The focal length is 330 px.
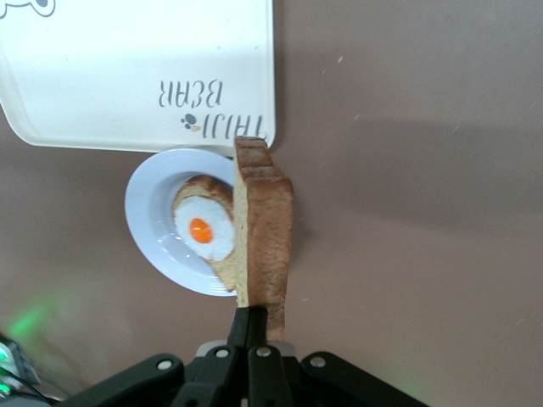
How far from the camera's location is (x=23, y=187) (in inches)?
20.45

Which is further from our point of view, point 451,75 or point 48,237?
point 48,237

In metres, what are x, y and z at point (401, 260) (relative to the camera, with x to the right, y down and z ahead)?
(0.162, 0.071, 0.412)

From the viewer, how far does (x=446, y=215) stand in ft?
1.22

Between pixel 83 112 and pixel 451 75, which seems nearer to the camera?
pixel 451 75

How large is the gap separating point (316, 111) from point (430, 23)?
0.13m

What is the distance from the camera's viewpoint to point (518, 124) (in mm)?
313

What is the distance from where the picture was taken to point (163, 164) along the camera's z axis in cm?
39.5

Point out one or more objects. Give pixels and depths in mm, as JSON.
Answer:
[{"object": "plate", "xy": [142, 213], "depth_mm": 440}]

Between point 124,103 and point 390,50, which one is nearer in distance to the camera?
point 390,50

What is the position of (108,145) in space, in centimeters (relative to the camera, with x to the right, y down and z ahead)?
(-22.0, -7.9, 43.5)

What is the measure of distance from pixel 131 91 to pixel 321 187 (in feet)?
0.84

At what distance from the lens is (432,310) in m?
0.43

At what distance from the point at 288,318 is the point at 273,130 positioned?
0.29m

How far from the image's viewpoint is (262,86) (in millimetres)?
354

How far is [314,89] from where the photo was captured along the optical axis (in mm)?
345

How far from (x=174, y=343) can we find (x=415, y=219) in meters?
0.49

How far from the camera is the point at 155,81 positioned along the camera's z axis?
15.02 inches
